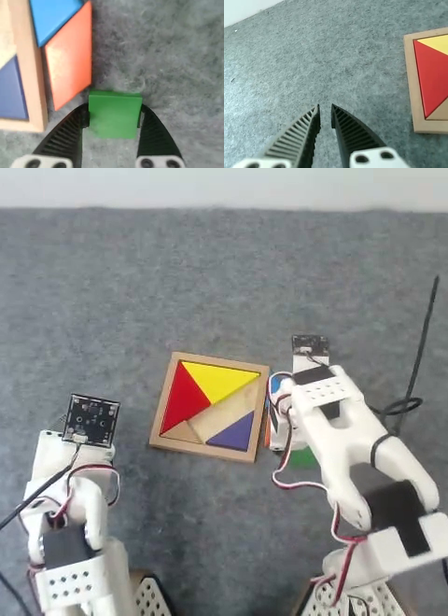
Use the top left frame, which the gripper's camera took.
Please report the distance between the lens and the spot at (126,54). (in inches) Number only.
3.9

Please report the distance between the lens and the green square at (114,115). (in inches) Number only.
4.6

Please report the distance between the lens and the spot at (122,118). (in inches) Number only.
4.7

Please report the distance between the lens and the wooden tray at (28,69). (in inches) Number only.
3.9

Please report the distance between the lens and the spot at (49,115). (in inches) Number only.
4.9

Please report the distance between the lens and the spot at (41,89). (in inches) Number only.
4.3

